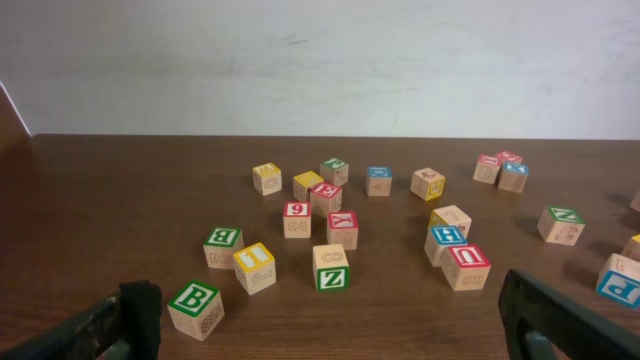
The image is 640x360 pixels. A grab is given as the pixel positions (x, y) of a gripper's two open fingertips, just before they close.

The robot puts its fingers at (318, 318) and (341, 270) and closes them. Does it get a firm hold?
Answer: No

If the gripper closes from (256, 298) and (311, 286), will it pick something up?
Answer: No

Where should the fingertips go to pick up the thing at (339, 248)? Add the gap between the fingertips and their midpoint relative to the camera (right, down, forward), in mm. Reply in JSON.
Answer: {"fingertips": [[302, 277], [354, 271]], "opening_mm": 51, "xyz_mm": [8, 91, 316]}

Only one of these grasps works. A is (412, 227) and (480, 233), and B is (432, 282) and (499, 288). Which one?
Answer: A

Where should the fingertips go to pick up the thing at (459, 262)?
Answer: [[423, 233], [470, 232]]

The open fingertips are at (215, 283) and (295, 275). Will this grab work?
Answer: Yes

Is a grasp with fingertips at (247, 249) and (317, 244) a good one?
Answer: No

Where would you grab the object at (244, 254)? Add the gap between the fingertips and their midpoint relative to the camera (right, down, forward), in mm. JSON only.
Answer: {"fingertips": [[230, 288], [279, 263]], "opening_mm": 53, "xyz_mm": [-62, 91, 314]}

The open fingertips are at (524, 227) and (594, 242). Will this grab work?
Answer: Yes

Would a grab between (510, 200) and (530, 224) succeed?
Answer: No

